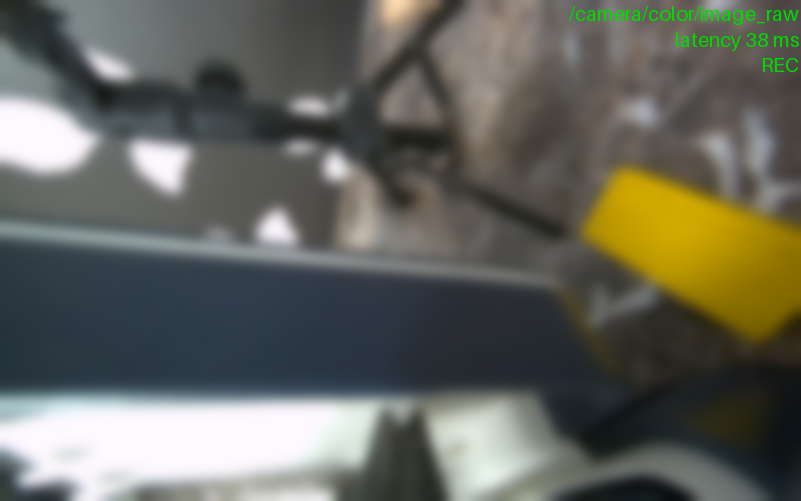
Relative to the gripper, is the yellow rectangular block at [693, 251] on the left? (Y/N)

N

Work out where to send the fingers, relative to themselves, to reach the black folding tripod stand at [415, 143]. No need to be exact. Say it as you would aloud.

right by zero inches, up by three inches, forward by five inches

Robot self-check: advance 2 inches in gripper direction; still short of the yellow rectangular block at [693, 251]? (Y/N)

N

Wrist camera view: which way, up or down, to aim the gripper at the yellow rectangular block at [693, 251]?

up

